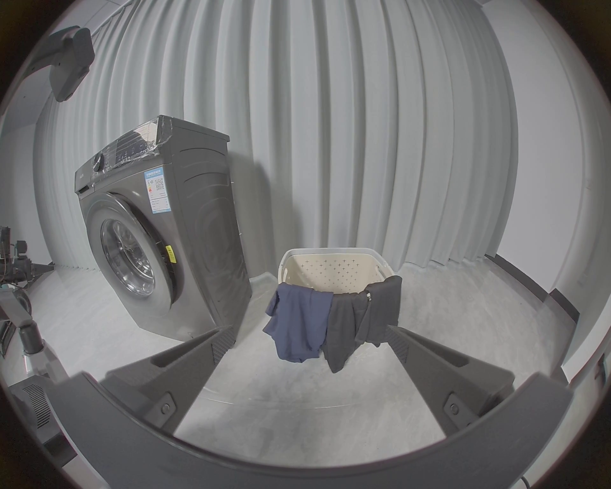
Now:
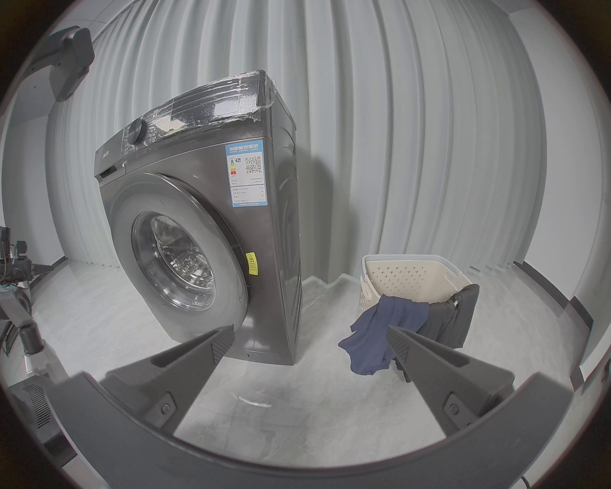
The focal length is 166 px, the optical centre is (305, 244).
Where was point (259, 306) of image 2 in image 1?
[184, 289]
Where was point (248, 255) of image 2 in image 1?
[167, 248]
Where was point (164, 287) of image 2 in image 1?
[123, 275]
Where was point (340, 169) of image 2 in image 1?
[277, 172]
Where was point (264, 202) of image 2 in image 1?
[169, 209]
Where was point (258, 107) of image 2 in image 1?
[156, 145]
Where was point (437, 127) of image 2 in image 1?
[378, 123]
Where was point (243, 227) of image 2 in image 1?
[161, 227]
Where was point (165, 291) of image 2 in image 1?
[124, 278]
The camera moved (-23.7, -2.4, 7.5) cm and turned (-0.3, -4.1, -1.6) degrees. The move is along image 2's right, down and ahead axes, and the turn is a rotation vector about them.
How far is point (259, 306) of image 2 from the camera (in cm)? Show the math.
Match in image 1: (184, 289)
Lens distortion: too large to triangulate
Depth by eye ≈ 39.2 cm
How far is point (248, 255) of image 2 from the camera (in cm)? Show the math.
Match in image 1: (167, 248)
Lens distortion: too large to triangulate
Depth by eye ≈ 32.7 cm
